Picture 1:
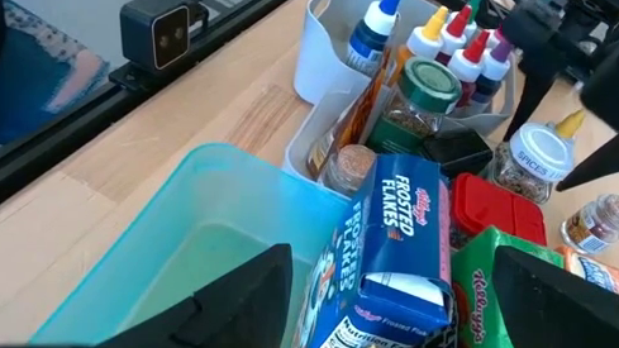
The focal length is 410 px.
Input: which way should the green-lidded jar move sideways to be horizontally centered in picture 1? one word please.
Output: Left.
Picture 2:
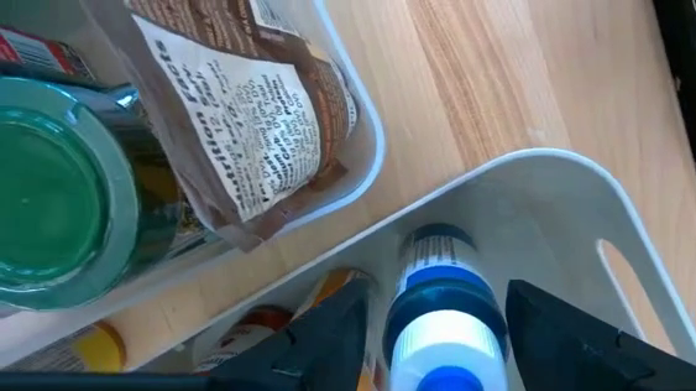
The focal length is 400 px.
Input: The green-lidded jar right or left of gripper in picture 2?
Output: Left.
